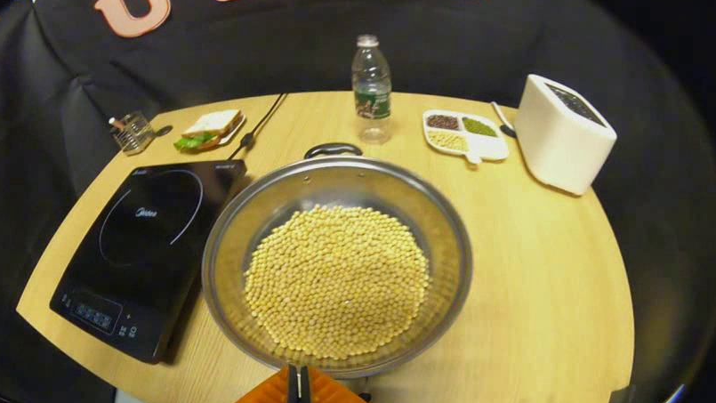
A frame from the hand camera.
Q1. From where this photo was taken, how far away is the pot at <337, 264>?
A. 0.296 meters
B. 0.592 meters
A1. A.

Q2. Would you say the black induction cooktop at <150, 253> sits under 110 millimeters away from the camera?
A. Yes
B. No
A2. B.

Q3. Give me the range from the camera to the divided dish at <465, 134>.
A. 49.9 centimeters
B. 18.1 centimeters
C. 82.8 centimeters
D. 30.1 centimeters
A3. A.

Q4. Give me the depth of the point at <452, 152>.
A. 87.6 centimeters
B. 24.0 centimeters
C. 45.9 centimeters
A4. C.

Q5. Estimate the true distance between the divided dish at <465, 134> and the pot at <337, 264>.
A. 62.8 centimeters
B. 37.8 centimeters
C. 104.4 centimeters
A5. B.

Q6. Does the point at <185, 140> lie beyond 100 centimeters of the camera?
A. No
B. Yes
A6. A.

